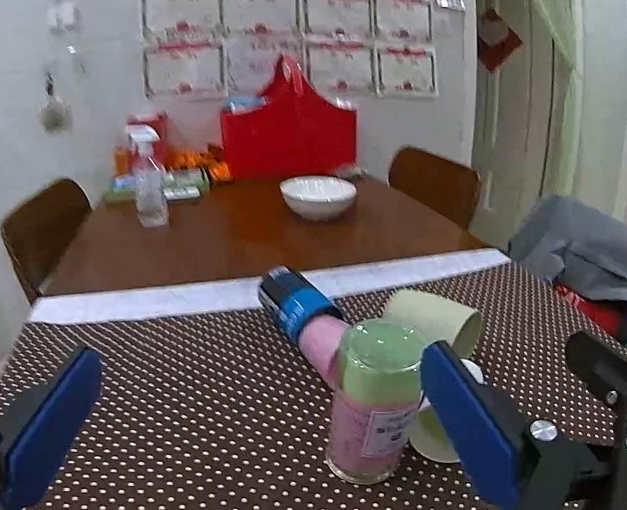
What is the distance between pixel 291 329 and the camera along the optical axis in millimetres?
440

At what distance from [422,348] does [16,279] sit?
149.9 cm

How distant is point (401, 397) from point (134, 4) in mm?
1289

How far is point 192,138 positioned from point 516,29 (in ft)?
6.670

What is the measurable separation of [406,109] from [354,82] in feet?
0.803

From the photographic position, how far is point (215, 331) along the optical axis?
1.577 ft

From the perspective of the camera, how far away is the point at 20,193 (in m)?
1.063

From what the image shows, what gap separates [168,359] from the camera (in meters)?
0.424

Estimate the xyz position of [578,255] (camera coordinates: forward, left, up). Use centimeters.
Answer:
(73.6, -60.5, -0.8)

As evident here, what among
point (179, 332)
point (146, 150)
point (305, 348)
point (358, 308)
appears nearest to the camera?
point (305, 348)

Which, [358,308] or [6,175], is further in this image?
[6,175]

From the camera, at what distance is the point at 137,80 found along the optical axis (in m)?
1.066

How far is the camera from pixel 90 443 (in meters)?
0.298

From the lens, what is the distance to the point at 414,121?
1454 mm

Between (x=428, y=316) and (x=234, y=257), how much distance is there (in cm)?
37.6

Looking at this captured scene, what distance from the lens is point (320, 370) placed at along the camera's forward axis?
1.258ft

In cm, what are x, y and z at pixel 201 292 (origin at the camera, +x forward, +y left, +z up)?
(56.5, 16.7, -5.6)

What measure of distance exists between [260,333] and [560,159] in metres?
2.179

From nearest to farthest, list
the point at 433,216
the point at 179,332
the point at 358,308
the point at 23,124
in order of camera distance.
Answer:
the point at 179,332, the point at 358,308, the point at 433,216, the point at 23,124

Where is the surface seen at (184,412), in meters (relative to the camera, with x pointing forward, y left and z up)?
(0.355, 0.126, -0.161)

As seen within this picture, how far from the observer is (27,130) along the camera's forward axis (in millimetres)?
992

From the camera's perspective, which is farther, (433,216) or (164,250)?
(433,216)

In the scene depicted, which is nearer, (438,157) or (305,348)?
(305,348)
